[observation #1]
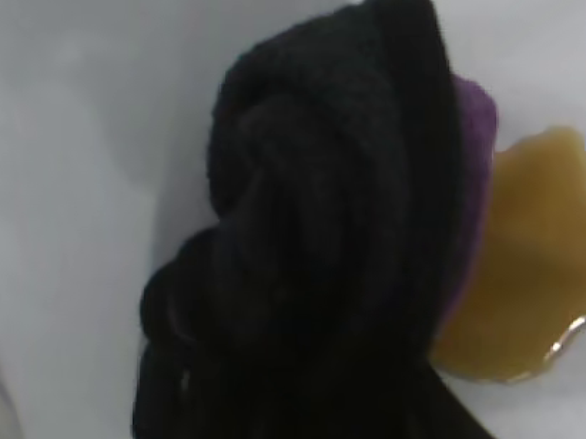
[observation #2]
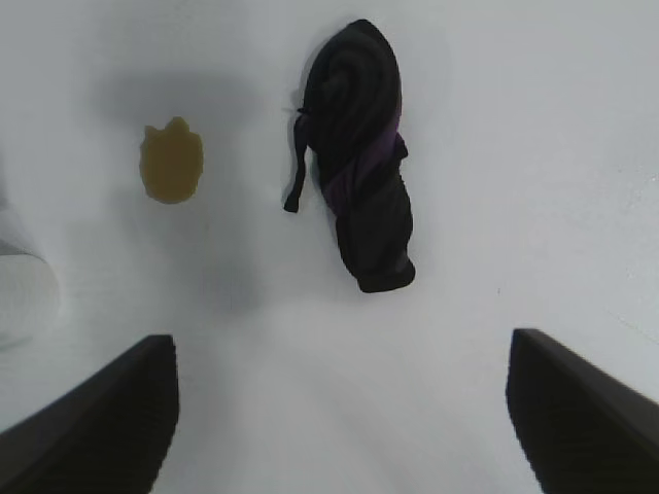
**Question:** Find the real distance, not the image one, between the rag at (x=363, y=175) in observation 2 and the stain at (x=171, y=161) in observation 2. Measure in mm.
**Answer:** roughly 117 mm

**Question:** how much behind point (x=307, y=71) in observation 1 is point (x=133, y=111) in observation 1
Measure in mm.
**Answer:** roughly 42 mm

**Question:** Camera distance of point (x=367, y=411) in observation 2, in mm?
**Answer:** roughly 271 mm

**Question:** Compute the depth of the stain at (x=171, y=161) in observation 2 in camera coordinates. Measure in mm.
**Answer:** roughly 298 mm

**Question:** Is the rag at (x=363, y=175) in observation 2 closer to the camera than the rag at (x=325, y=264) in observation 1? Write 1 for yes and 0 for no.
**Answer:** 0

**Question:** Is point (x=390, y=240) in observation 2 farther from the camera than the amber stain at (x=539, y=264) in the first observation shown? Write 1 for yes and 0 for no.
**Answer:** 1

